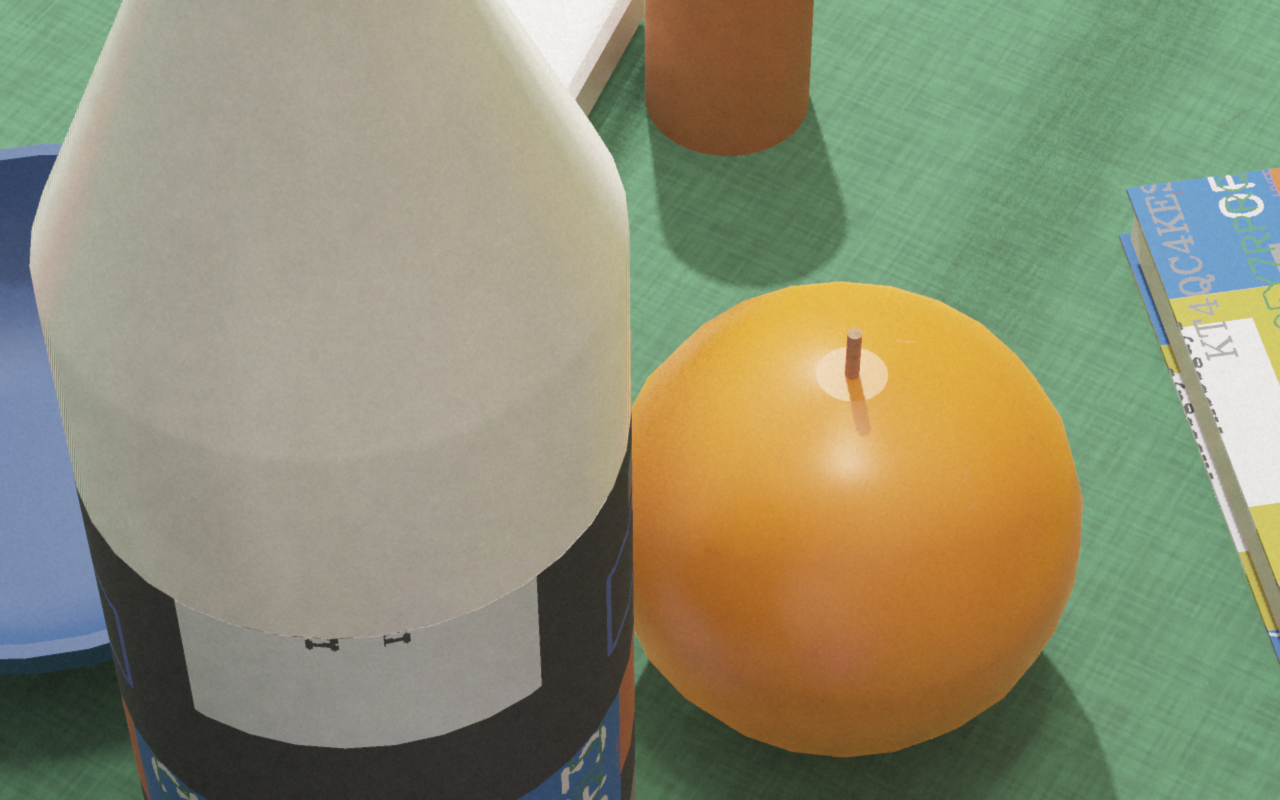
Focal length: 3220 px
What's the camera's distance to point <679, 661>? 54.8 cm.
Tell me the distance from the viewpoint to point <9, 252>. 63.9 cm.
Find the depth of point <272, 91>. 36.4 cm.
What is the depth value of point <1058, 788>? 57.6 cm.
